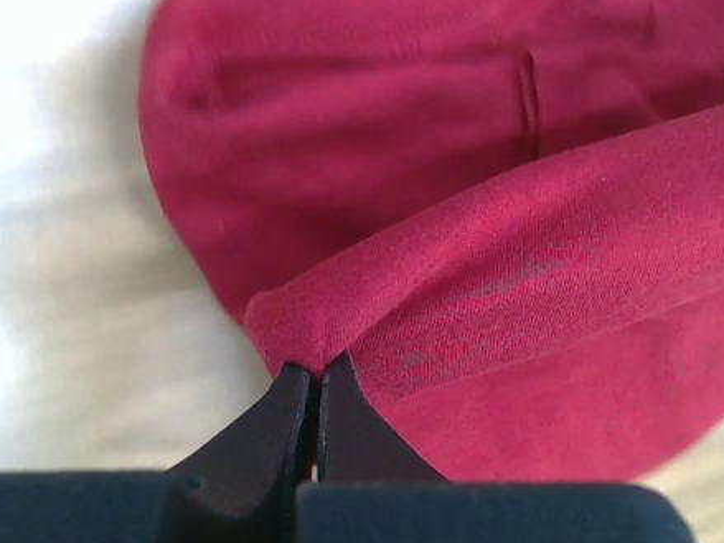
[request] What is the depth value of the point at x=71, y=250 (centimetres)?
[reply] approximately 18.4cm
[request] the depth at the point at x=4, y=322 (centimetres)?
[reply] approximately 18.1cm
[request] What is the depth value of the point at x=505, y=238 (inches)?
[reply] approximately 6.5in
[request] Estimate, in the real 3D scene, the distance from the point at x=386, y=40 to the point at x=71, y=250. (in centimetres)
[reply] approximately 11.3cm
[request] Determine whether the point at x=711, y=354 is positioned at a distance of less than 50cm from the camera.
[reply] yes
